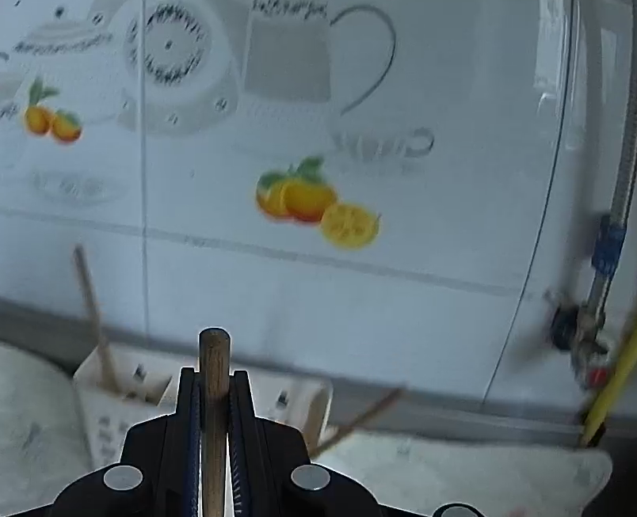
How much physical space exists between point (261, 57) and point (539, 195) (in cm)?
23.7

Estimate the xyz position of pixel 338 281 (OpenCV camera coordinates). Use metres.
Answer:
(0.017, 0.019, 0.405)

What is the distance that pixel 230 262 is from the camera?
41.0 cm

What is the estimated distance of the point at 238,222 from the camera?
395 mm

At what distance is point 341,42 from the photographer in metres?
0.331

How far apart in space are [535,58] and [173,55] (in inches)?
10.90

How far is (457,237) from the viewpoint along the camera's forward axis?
0.377 meters

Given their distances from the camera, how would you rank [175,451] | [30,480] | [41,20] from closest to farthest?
[175,451] → [41,20] → [30,480]

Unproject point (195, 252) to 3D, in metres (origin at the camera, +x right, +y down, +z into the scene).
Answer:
(-0.106, -0.006, 0.411)

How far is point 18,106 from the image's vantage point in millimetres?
375

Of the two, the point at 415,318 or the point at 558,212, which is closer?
the point at 558,212

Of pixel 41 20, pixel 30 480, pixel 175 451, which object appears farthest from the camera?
pixel 30 480

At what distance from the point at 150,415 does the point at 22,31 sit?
1.157 ft

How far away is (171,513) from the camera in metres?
0.065

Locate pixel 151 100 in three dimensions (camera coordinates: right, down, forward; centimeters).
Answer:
(-13.0, -12.9, 36.3)

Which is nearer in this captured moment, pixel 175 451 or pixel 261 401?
pixel 175 451

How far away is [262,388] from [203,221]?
0.147m

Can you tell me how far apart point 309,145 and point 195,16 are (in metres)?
0.134

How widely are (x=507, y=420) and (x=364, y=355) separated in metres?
0.153

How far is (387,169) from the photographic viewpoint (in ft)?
1.195

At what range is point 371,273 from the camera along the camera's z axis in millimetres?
398

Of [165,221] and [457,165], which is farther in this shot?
[165,221]

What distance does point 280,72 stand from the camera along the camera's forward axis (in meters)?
0.345
